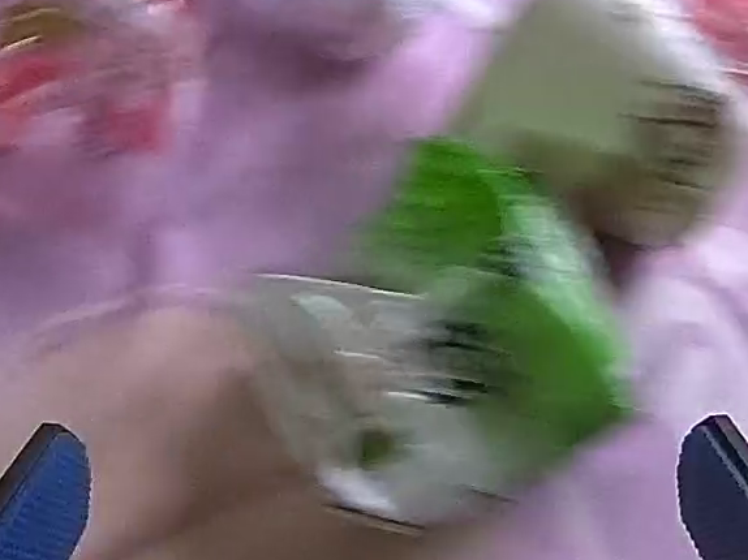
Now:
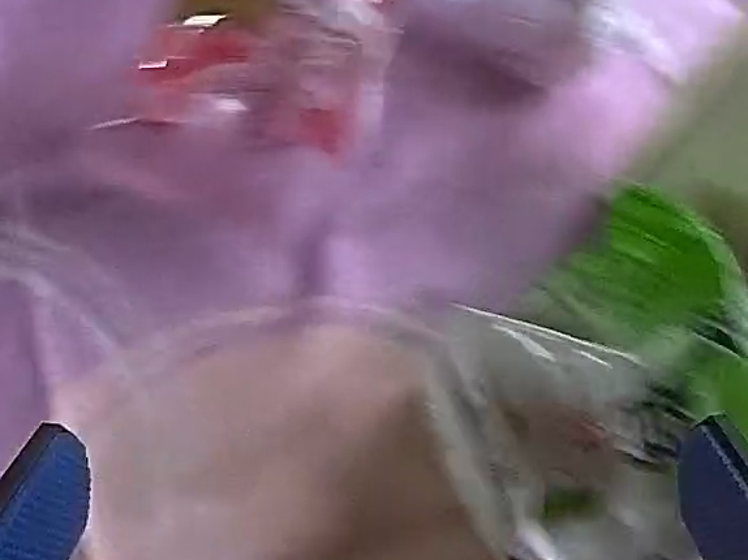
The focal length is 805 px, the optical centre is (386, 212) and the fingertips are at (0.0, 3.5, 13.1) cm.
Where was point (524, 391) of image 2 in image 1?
[322, 343]
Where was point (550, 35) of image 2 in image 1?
[358, 13]
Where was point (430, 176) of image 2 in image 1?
[258, 161]
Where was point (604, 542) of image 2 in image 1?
[423, 480]
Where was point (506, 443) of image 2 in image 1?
[320, 397]
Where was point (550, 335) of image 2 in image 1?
[347, 289]
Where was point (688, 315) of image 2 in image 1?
[475, 253]
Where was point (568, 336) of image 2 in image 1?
[364, 288]
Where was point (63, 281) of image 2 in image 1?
out of view
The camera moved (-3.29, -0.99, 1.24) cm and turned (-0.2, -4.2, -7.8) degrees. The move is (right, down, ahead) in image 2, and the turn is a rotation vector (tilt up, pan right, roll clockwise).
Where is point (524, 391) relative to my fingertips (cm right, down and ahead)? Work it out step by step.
In image 1: (322, 343)
Lens distortion: small
Without the rotation = (322, 343) rotated by (0.2, 4.2, 7.8) degrees = (364, 334)
Disparity in x = 364 - 524 = -160 px
Pixels from centre = 364 - 386 = -22 px
Depth = (focal length * move right - pixels from centre * move ahead) / disparity = (805 * (-3.29) - (-22) * 1.24) / (-160) = (-2648.45 - (-27.28)) / (-160) = -2621.17 / (-160) = 16.4 cm
Right of the camera = (x - centre x) * depth / focal length = (524 - 386) * 16.4 / 805 = 2.8 cm
Down from the camera = (y - centre y) * depth / focal length = (391 - 212) * 16.4 / 805 = 3.6 cm
From the fingertips = (right, down, depth) - fingertips = (2.8, 3.6, 16.4) - (0.0, 3.5, 13.1) = (2.8, 0.1, 3.3) cm
Between the fingers? no
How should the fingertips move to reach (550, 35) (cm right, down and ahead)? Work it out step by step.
In image 1: (358, 13)
Lens distortion: small
Without the rotation = (358, 13) rotated by (0.2, 4.2, 7.8) degrees = (444, 12)
Disparity in x = 444 - 550 = -106 px
Pixels from centre = 444 - 386 = 58 px
Depth = (focal length * move right - pixels from centre * move ahead) / disparity = (805 * (-3.29) - 58 * 1.24) / (-106) = (-2648.45 - 71.92) / (-106) = -2720.37 / (-106) = 25.7 cm
Right of the camera ≈ 5.4 cm
Down from the camera ≈ -5.8 cm
From the fingertips = (right, down, depth) - fingertips = (5.4, -5.8, 25.7) - (0.0, 3.5, 13.1) = (5.4, -9.3, 12.6) cm
Between the fingers? no
